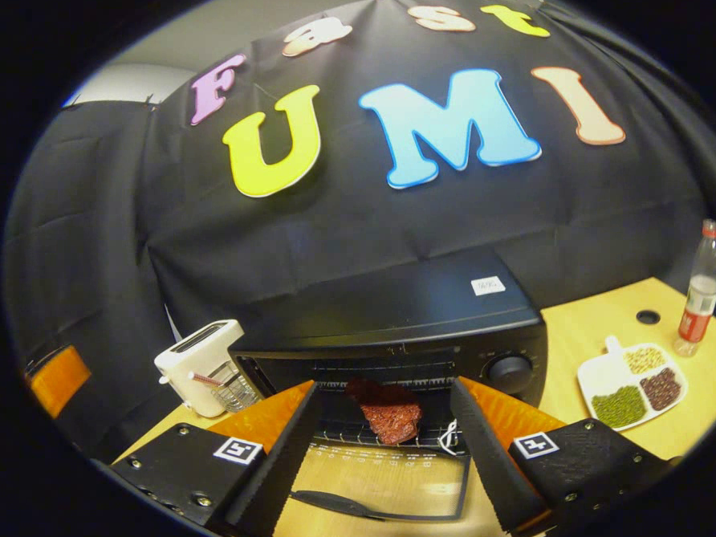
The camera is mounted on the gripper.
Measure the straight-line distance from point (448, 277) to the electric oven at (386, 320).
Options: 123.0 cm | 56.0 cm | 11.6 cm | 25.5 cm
11.6 cm
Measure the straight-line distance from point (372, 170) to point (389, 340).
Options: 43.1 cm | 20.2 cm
43.1 cm
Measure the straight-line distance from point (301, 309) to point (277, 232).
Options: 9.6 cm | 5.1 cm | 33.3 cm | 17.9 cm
33.3 cm
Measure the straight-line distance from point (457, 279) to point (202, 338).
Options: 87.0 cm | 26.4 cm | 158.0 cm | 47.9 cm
47.9 cm
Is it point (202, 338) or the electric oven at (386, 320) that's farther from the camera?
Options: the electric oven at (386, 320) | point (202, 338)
point (202, 338)
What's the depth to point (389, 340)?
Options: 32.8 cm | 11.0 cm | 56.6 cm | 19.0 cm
19.0 cm
